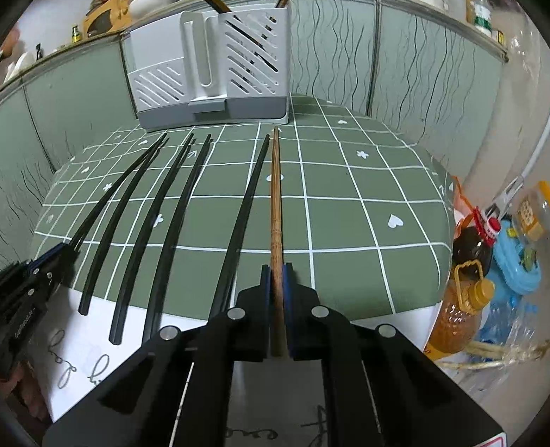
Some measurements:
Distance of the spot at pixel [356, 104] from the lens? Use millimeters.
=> 520
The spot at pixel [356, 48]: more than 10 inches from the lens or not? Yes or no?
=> yes
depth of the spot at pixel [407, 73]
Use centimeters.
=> 39
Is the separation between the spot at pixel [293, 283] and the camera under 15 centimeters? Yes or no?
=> yes
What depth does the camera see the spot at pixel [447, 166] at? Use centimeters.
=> 54
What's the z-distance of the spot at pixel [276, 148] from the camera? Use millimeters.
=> 221
